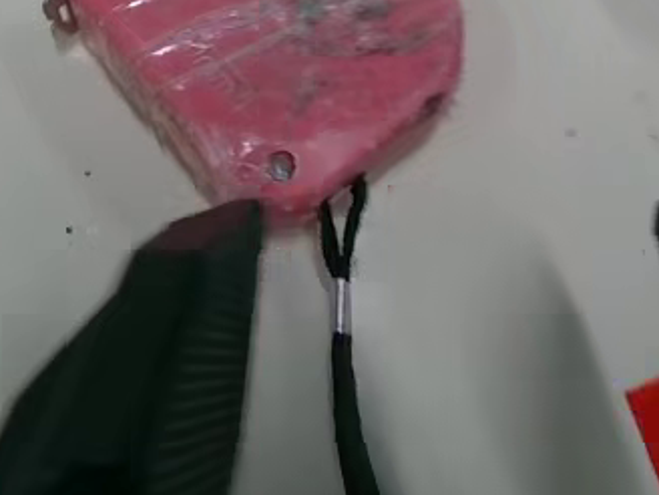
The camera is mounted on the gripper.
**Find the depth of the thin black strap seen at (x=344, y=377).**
~11.6 centimeters

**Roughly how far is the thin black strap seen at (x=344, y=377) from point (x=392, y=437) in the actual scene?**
~1.1 centimeters

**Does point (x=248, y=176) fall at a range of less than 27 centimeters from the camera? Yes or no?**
yes

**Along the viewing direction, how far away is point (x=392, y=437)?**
~11.3 centimeters

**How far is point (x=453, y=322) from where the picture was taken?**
~11.9 centimeters

